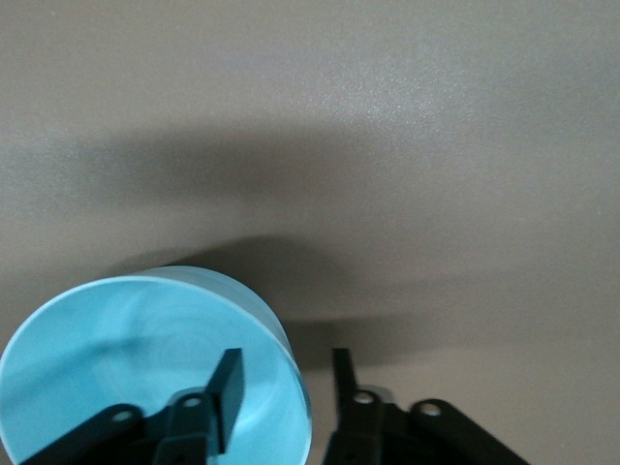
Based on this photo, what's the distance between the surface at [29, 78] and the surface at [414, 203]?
17.2 cm
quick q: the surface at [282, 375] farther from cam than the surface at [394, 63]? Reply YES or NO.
YES
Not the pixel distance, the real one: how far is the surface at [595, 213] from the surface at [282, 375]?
16.3 cm
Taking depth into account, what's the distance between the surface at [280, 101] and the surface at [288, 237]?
5.9 cm
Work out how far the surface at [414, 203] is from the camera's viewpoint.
16.7 cm
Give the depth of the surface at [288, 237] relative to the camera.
17.2 cm
